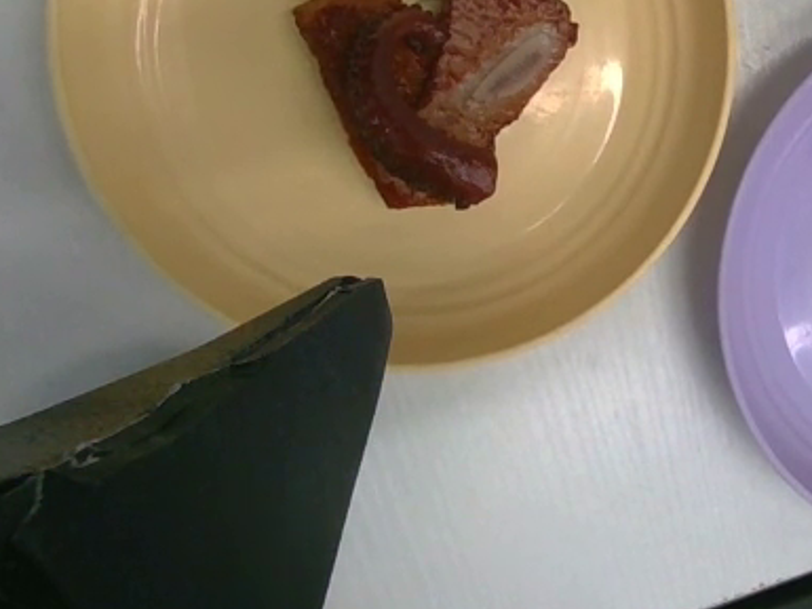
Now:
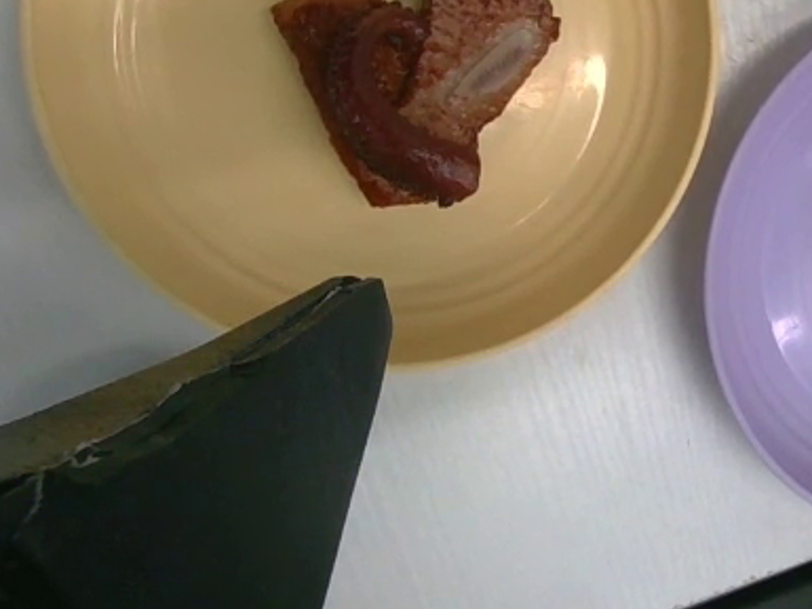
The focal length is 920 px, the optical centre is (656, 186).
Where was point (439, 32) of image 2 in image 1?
[458, 36]
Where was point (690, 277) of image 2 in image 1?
[703, 282]
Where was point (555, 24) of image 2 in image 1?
[573, 29]
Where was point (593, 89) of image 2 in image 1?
[610, 94]
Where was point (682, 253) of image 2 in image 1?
[695, 261]
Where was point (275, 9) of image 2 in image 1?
[296, 11]
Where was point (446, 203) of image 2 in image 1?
[462, 205]
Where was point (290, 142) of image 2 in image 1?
[308, 142]
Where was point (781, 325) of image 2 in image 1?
[793, 333]
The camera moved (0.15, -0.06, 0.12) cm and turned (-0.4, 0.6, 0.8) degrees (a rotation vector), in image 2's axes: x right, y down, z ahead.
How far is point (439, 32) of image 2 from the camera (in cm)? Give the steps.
In image 1: (458, 36)
Lens distortion: small
With the camera's turn undone = (458, 36) rotated by (0.4, -0.6, -0.8) degrees = (446, 32)
Shift in x = 446 - 439 = 7 px, too small to triangulate
Estimated depth ≈ 27.6 cm
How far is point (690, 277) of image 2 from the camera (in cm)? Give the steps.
In image 1: (703, 282)
Lens distortion: small
With the camera's turn undone = (703, 282) rotated by (0.4, -0.6, -0.8) degrees = (695, 275)
Shift in x = 695 - 690 = 5 px, too small to triangulate
Estimated depth ≈ 33.1 cm
